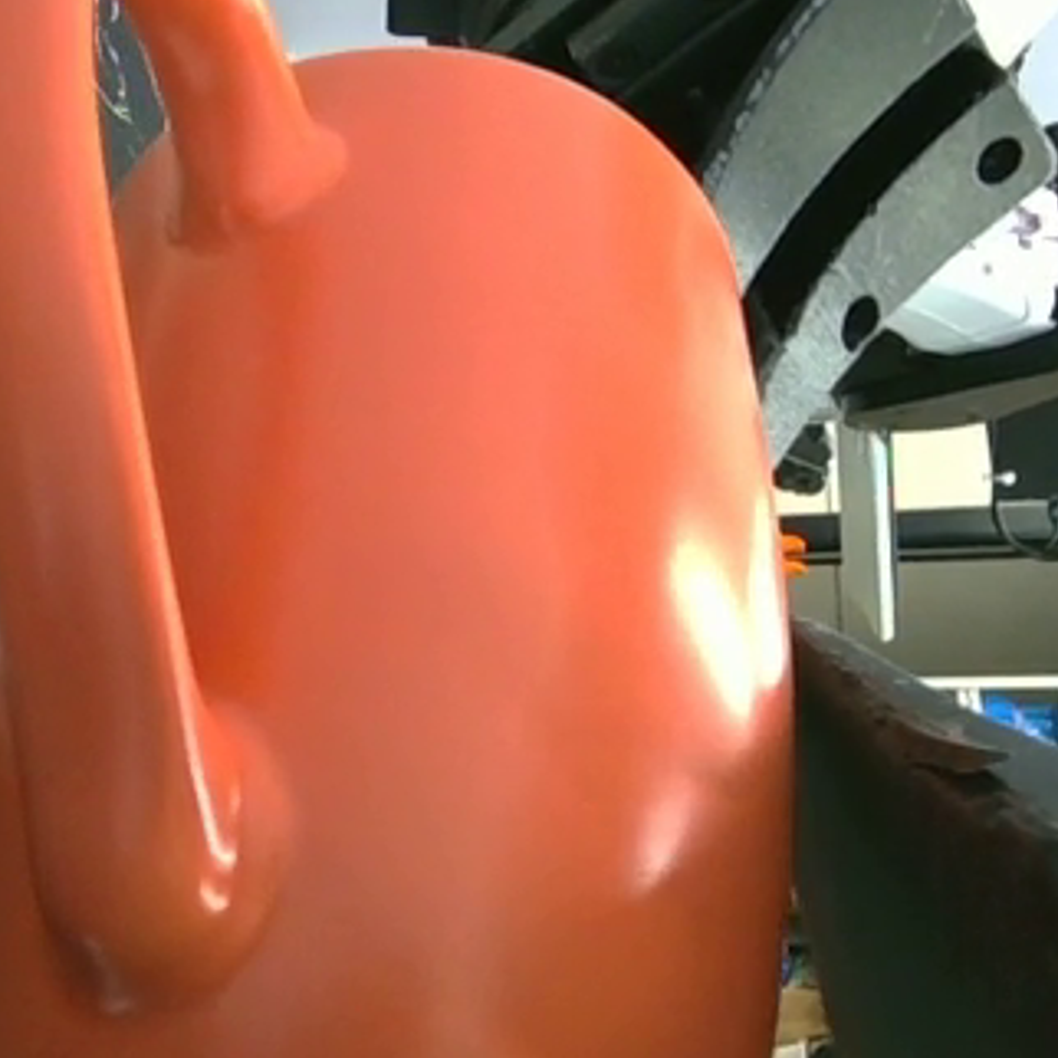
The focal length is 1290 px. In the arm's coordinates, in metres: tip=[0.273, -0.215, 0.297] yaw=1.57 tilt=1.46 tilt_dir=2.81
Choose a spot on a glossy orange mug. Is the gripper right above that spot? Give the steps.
Glossy orange mug: at (382, 770)
Spot straight below the gripper: left of the picture
Gap right in the picture ≈ -0.054 m, after correcting for the viewing angle (in raw pixels, the point is right of the landing spot)
Gap up in the picture ≈ -0.024 m
Picture right, in the arm's axes = (cos(yaw), sin(yaw)) = (cos(1.57), sin(1.57)) = (0.001, 1.000)
Picture up, in the arm's axes = (-sin(yaw), cos(yaw)) = (-1.000, 0.001)
Move = gap right · picture right + gap up · picture up = -0.054 · (0.001, 1.000) + (-0.024) · (-1.000, 0.001) = (0.024, -0.054) m
Goal = tip + move = (0.273, -0.215) + (0.024, -0.054) = (0.297, -0.269) m
Distance to move = √(0.024² + (-0.054)²) = 0.059 m
Lined up (within 0.02 m)? 0.059 ≥ 0.02, so no
